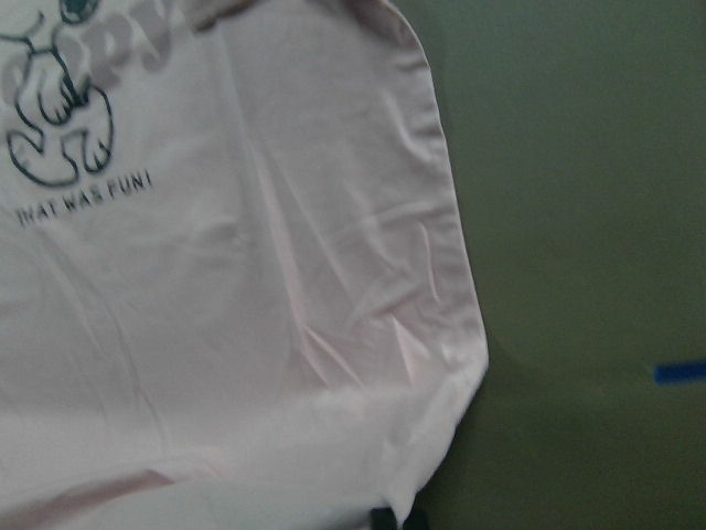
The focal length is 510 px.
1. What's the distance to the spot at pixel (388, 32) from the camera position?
11.4 inches from the camera.
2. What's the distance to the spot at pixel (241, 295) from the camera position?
12.7 inches from the camera.
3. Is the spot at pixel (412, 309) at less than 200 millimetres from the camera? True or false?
False.
